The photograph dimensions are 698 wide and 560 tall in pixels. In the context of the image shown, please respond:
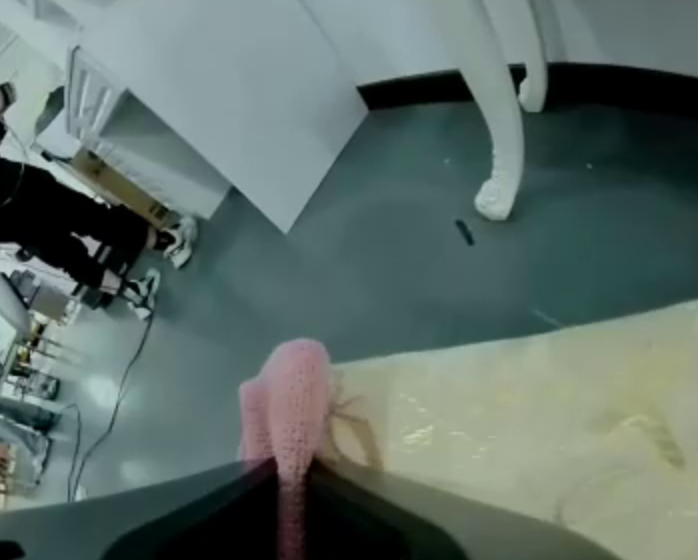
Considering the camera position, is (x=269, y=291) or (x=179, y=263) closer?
(x=269, y=291)

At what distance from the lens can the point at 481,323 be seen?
53.1 cm

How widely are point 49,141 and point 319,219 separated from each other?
207.9 centimetres

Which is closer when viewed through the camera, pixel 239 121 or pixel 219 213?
pixel 239 121

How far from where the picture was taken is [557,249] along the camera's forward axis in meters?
0.526

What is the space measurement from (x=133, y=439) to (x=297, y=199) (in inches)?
41.77

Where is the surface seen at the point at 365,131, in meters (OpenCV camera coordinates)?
(0.066, -0.521, 1.022)

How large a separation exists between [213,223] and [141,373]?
2.423 ft

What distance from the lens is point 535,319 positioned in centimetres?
48.8

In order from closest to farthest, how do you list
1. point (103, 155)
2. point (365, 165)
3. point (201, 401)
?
point (201, 401)
point (365, 165)
point (103, 155)

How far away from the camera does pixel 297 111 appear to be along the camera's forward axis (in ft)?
2.809

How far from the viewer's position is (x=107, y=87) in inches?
19.97

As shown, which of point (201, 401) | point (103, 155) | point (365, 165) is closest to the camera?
point (201, 401)

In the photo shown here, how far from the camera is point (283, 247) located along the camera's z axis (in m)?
0.926

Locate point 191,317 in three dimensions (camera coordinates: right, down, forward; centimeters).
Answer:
(-58.2, 13.1, 100.9)

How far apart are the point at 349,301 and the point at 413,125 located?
0.606 metres

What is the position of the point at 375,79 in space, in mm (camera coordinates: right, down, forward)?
(106, -687, 954)

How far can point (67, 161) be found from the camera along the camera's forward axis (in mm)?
1477

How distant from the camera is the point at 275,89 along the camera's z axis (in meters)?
0.782

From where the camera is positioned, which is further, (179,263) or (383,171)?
(179,263)

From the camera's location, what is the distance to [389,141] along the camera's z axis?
36.40 inches

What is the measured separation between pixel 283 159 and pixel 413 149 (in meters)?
0.380

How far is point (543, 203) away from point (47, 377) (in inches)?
119.23
